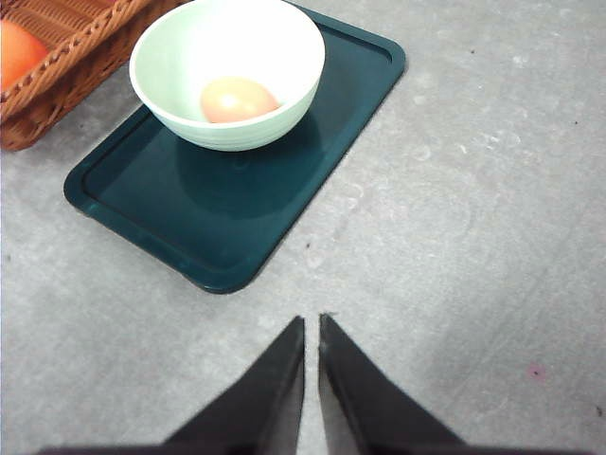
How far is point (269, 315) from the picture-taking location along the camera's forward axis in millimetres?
271

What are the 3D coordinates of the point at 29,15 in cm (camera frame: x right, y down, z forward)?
(-27.2, -20.3, 41.2)

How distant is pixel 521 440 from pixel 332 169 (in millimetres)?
207

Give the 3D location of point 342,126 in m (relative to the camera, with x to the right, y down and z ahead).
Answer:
(0.025, -0.079, 0.338)

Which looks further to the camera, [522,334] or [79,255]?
[79,255]

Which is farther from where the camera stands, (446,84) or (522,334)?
(446,84)

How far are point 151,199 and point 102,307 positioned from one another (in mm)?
81

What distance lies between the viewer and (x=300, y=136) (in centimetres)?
33.4

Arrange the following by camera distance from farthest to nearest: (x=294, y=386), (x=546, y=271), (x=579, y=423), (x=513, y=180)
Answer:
(x=513, y=180)
(x=546, y=271)
(x=579, y=423)
(x=294, y=386)

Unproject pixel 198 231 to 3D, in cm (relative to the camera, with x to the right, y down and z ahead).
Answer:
(-7.8, 0.4, 29.4)

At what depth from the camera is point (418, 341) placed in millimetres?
262

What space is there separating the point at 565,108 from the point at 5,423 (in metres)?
0.446

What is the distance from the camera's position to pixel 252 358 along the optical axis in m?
0.258

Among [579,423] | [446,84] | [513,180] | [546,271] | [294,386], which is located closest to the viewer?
[294,386]

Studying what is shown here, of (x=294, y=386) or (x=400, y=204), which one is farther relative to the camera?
(x=400, y=204)

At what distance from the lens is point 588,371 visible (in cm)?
25.2

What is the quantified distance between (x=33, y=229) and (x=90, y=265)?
54 mm

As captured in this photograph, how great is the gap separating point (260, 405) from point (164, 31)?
1.006ft

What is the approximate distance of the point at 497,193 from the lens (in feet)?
1.021

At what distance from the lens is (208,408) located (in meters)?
0.077

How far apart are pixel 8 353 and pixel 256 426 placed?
0.858 feet

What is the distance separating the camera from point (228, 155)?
1.071 ft

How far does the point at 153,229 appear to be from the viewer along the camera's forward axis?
0.969ft
